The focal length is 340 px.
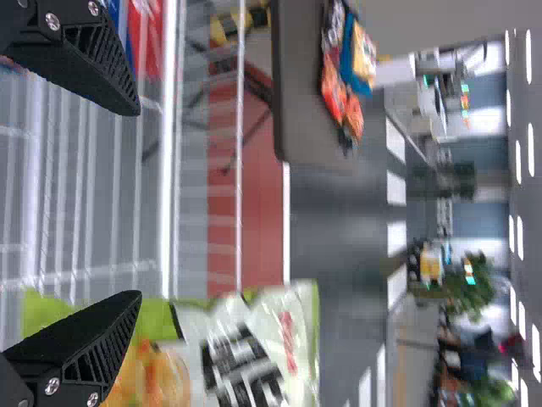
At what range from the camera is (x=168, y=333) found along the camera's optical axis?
0.252m

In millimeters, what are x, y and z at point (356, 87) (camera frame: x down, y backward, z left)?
(-474, -1384, -338)

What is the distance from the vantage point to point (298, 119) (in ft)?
3.479

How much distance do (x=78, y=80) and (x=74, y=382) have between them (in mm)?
102

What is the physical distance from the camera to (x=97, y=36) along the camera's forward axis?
114 mm

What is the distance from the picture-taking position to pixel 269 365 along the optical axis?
252 millimetres

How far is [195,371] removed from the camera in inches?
9.40

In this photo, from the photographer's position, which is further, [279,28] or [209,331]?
[279,28]

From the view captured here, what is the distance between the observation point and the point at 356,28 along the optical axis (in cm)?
127.7

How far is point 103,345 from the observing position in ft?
0.396

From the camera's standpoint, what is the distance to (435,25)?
167.1 cm

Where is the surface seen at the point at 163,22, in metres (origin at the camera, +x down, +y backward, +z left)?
(-0.196, -0.361, 0.122)

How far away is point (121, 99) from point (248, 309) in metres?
0.190

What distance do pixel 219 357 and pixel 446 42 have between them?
6.912ft

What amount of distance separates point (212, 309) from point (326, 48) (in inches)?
45.54

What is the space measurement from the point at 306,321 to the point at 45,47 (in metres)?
0.248

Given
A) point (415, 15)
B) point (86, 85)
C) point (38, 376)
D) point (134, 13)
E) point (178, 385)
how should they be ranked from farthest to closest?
point (415, 15), point (134, 13), point (178, 385), point (86, 85), point (38, 376)

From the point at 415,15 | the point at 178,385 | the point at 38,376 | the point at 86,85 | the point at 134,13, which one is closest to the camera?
the point at 38,376

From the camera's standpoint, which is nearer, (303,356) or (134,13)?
(303,356)

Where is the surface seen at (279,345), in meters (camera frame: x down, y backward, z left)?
(0.113, -0.261, -0.004)

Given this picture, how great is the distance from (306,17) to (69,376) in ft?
3.972

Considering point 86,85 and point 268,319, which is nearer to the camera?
point 86,85

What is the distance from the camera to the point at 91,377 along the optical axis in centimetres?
11.9
